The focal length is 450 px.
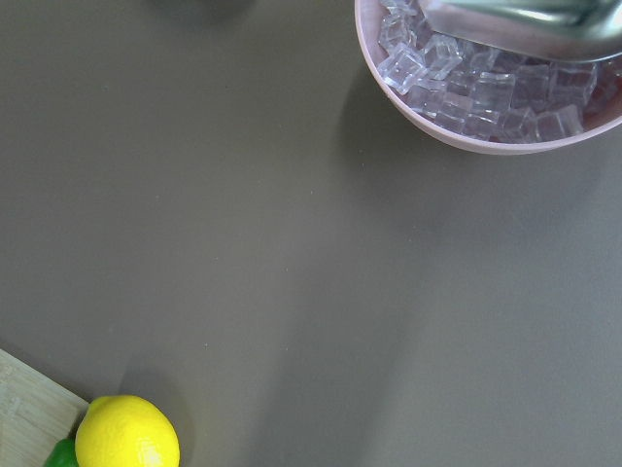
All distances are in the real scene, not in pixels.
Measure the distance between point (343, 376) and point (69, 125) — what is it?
14.03 inches

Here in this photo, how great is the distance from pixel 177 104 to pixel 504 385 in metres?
0.368

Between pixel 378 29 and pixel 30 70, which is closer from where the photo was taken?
pixel 378 29

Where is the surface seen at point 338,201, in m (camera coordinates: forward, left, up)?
(0.379, -0.022, 0.025)

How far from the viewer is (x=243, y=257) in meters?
0.391

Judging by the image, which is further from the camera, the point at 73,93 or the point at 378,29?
the point at 73,93

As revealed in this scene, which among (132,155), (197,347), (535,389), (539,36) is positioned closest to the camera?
(539,36)

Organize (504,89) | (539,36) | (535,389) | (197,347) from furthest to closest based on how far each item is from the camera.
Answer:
1. (197,347)
2. (535,389)
3. (504,89)
4. (539,36)

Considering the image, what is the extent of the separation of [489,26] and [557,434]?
28.8 centimetres

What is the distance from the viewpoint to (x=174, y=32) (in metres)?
0.432

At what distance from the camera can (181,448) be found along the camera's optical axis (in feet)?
1.255

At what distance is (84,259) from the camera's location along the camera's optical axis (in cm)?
42.4

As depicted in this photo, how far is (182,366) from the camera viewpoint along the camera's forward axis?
0.391 meters

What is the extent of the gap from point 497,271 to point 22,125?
1.550 ft

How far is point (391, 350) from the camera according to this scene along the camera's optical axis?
1.168ft

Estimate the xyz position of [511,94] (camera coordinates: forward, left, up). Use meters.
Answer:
(0.305, -0.135, 0.093)

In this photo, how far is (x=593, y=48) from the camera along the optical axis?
0.272m

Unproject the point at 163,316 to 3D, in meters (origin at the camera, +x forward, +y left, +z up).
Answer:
(0.400, 0.132, -0.075)

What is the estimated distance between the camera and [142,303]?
0.406 metres

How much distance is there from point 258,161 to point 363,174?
0.095 m

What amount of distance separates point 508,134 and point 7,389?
48.6 cm

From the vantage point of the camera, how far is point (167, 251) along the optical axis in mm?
407

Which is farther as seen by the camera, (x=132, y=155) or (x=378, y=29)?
(x=132, y=155)
